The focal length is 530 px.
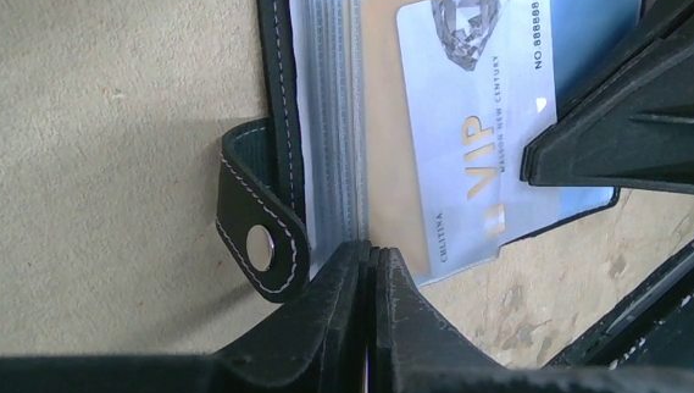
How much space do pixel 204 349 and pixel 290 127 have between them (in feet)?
0.227

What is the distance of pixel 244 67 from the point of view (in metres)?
0.136

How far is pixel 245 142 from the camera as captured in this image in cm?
13.7

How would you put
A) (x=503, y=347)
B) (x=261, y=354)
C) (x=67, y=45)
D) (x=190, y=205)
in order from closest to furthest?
1. (x=261, y=354)
2. (x=67, y=45)
3. (x=190, y=205)
4. (x=503, y=347)

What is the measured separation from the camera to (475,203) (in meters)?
0.161

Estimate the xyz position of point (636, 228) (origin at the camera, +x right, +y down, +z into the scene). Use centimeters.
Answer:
(14.6, 1.7, 25.1)

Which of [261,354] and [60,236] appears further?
[60,236]

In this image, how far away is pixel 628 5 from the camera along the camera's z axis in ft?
0.598

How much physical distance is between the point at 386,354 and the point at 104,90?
9.0 cm

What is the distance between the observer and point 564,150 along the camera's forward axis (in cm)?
16.0

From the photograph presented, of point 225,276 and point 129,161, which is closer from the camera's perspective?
point 129,161

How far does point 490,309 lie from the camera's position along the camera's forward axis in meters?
0.214

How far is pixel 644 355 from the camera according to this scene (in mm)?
287

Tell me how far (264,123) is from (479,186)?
6.8 cm

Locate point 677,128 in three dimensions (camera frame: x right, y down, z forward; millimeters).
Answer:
(107, -22, 159)

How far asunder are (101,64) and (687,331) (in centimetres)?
34.1

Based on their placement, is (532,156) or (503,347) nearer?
(532,156)

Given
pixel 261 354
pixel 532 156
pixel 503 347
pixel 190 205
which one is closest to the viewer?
pixel 261 354

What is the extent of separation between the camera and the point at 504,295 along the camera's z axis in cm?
21.5

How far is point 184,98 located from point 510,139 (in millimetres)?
95

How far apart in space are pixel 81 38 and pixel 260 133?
0.045 metres

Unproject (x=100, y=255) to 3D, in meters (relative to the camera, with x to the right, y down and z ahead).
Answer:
(-0.060, 0.014, 0.134)

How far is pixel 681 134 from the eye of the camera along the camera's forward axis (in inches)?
6.28
